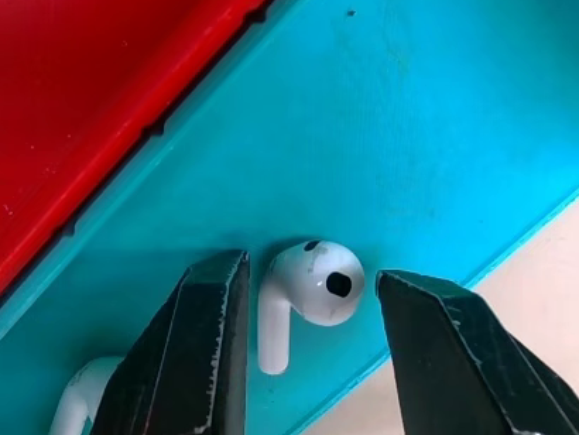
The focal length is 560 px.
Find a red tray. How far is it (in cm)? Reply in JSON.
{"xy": [4, 69], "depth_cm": 8.3}
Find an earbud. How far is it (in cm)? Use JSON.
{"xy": [315, 277], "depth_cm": 9.5}
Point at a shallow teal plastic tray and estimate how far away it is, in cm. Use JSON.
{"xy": [456, 68], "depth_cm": 9.4}
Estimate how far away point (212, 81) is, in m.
0.06
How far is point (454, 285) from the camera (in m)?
0.09
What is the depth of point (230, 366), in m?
0.07
